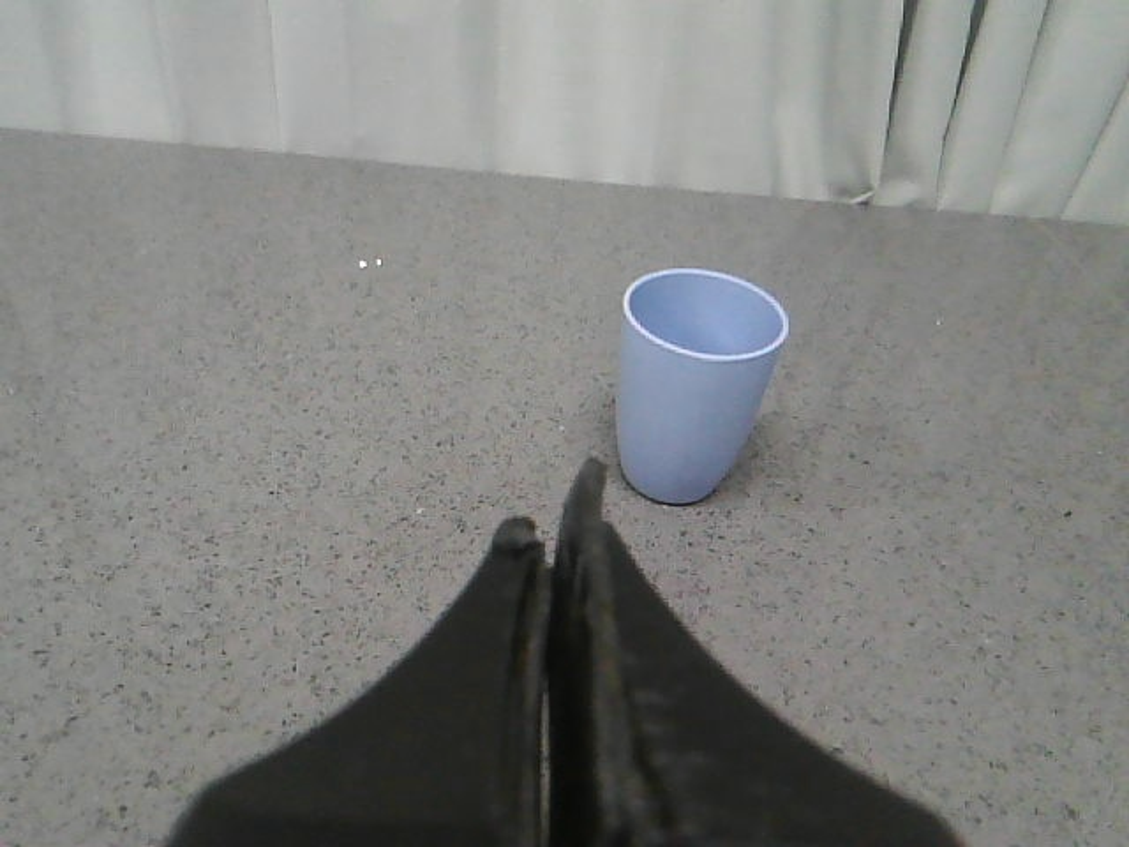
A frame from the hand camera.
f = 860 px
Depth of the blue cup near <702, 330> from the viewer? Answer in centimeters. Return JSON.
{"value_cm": 45.6}

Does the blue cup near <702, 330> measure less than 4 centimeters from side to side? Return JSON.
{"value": false}

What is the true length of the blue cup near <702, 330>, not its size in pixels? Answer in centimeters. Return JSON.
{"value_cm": 11.9}

